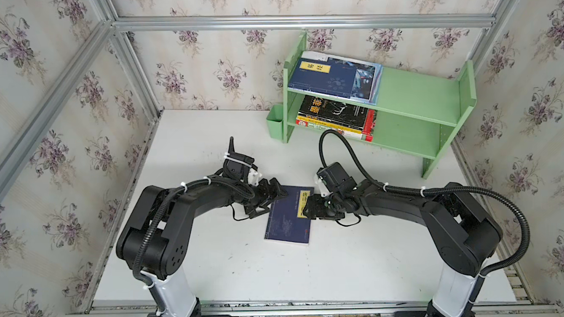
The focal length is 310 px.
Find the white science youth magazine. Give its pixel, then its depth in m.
(366, 81), 0.938 m
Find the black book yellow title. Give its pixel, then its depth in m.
(324, 109), 0.997 m
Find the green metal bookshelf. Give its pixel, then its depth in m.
(410, 112), 0.852 m
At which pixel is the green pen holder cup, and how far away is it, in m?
(274, 122), 1.077 m
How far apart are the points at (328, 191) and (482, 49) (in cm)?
75.2
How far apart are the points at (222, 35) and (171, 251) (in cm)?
80.4
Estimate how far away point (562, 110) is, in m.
0.79
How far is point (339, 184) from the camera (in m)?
0.76
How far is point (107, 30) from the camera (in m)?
0.91
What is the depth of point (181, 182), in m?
0.55
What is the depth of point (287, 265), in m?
0.85
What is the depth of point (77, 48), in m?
0.83
